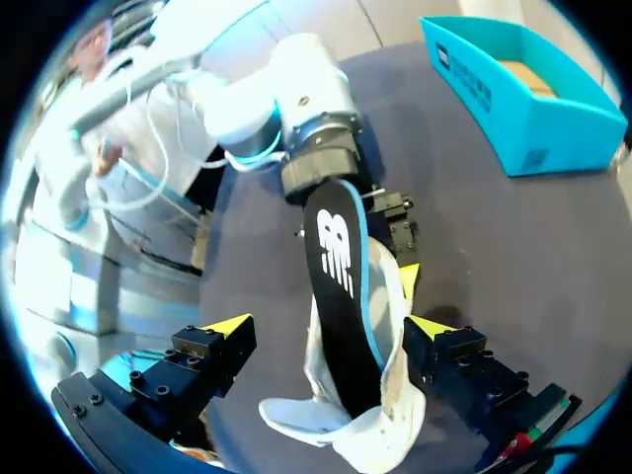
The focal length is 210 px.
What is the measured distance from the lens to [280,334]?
29.7cm

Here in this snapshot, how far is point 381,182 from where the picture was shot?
0.293m

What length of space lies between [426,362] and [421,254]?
18.0cm

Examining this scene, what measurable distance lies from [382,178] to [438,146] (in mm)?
107

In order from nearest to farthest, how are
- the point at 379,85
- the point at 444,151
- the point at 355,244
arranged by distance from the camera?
the point at 355,244 < the point at 444,151 < the point at 379,85

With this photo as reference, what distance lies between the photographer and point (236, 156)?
0.959 ft

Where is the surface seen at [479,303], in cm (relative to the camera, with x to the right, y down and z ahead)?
(17.0, 6.9, 18.4)

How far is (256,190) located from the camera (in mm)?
437

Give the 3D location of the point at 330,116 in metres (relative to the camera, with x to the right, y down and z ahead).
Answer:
(0.001, -0.131, 0.187)

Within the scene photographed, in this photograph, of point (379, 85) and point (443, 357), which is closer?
point (443, 357)

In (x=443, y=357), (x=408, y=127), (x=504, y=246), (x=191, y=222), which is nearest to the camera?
(x=443, y=357)

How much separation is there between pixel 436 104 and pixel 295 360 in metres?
0.500

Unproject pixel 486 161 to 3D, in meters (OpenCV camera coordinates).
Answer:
(0.226, -0.118, 0.220)

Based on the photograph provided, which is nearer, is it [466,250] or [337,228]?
[337,228]

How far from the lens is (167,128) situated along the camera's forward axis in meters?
0.423

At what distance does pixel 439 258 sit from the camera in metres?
0.224

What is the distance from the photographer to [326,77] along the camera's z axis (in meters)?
0.187

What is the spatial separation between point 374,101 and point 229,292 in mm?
501

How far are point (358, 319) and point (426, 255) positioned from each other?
0.480ft

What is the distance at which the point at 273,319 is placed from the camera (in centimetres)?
31.2

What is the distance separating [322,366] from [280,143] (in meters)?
0.318

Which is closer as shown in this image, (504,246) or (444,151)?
(504,246)

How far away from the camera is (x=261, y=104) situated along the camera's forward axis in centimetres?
21.9
